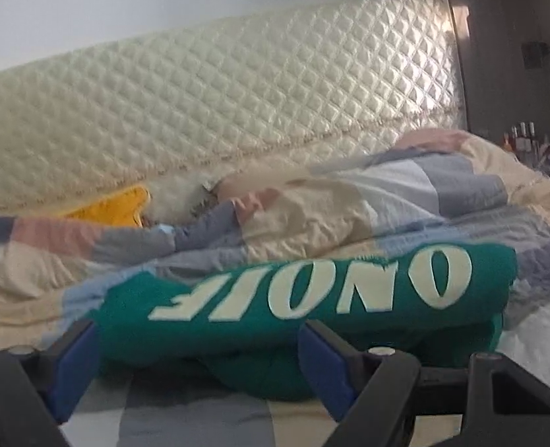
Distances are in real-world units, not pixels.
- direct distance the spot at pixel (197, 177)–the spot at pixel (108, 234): 0.41 m.
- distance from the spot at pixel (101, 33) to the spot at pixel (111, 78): 0.18 m.
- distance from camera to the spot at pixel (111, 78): 1.17 m.
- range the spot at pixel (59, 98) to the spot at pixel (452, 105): 1.11 m.
